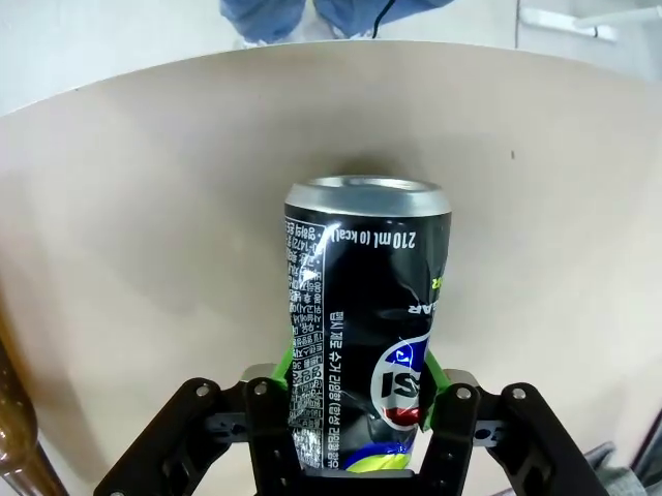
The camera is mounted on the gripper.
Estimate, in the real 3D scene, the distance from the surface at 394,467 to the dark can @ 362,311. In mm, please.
60 mm

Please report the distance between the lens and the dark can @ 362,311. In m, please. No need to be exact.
0.10 m

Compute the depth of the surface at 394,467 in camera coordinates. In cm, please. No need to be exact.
11 cm

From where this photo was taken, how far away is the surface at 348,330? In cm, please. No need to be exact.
10 cm

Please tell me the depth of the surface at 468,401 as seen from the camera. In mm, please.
96 mm

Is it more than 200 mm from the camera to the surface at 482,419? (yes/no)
no

